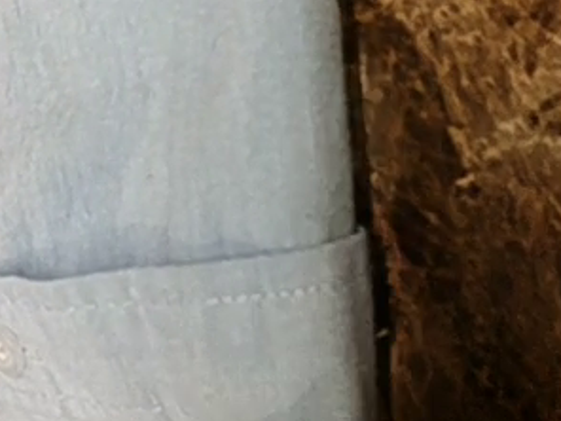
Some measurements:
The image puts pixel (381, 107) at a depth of 9.5 cm.
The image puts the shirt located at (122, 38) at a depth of 10.9 cm.
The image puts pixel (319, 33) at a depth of 9.1 cm.
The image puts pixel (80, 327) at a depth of 11.7 cm.
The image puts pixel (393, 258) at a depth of 9.6 cm.
